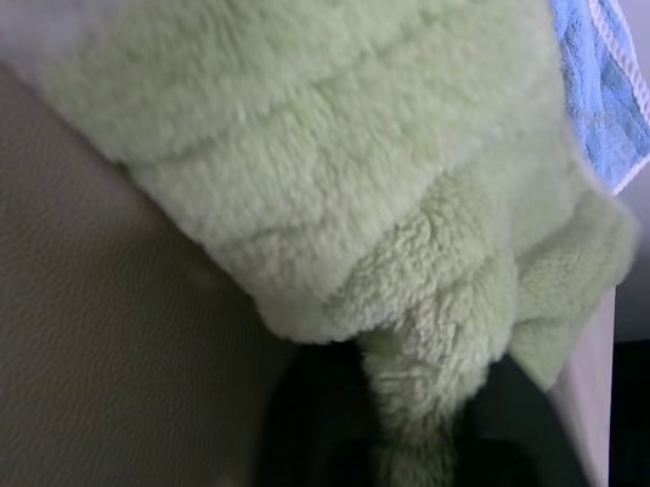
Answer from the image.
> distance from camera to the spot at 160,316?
3.0 inches
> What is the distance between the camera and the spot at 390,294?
2.3 inches
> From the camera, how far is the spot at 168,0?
2.1 inches
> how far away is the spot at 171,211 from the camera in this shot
2.4 inches
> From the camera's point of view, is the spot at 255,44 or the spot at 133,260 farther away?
the spot at 133,260
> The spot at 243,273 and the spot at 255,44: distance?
1.1 inches
